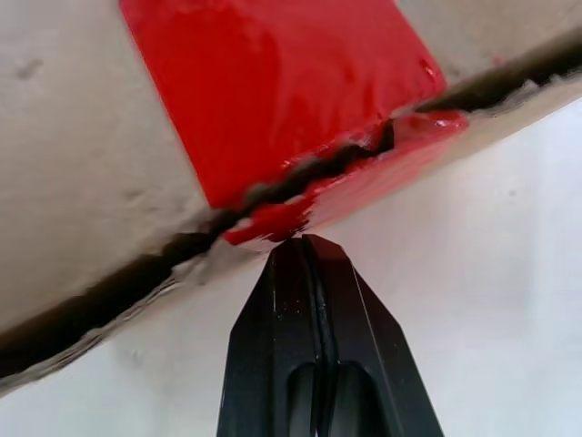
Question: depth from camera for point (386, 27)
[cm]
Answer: It's 6.8 centimetres away.

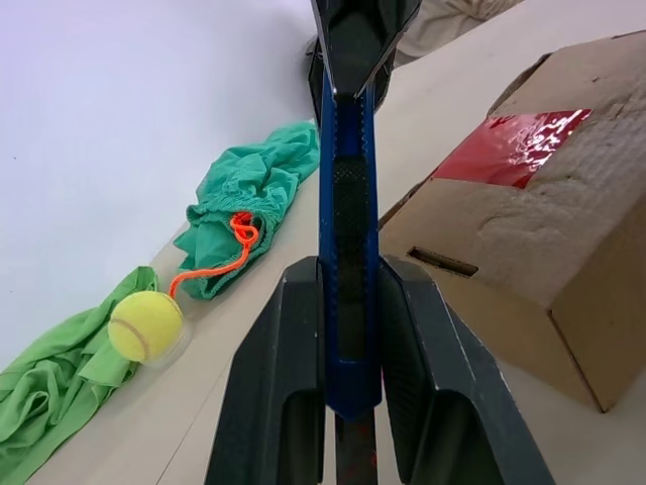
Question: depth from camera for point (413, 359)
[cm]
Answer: It's 6.3 centimetres away.

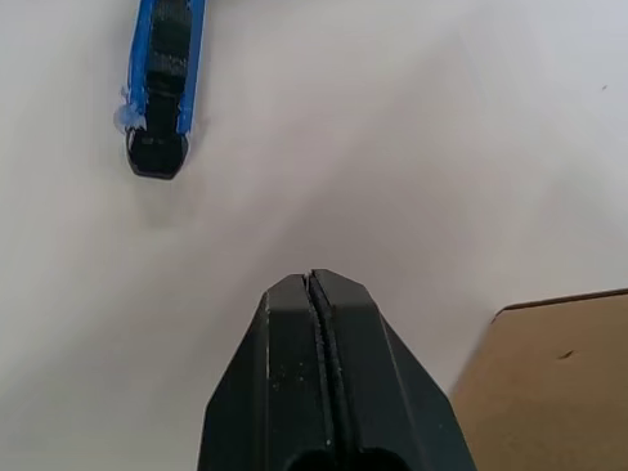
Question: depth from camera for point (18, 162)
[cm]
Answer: It's 10.9 centimetres away.

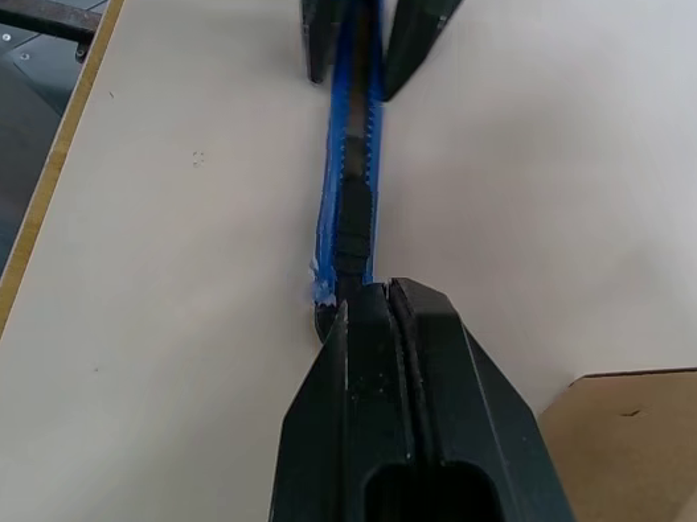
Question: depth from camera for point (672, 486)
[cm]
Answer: It's 8.0 centimetres away.

